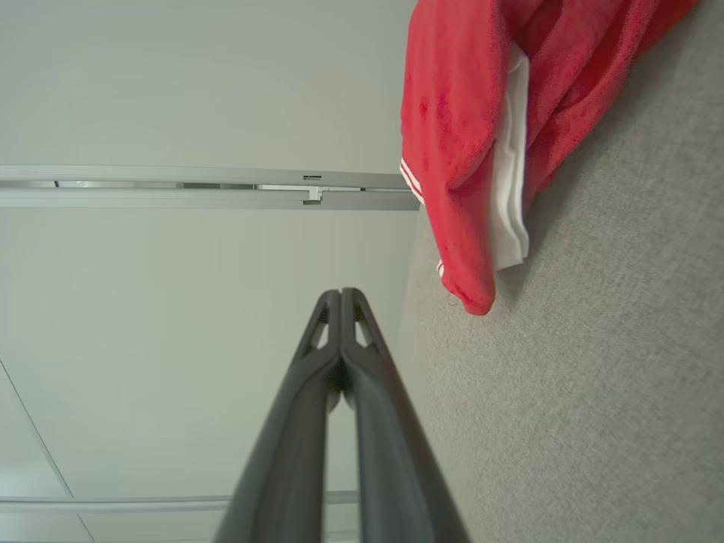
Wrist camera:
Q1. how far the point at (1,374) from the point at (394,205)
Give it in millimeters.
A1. 884 mm

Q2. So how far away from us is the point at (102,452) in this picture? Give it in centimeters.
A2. 85.8 cm

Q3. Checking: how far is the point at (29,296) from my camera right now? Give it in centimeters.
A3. 63.3 cm

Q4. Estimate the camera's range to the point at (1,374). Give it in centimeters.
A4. 70.5 cm

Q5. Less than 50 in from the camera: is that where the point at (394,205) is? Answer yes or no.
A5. yes

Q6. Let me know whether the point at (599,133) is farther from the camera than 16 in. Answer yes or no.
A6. no

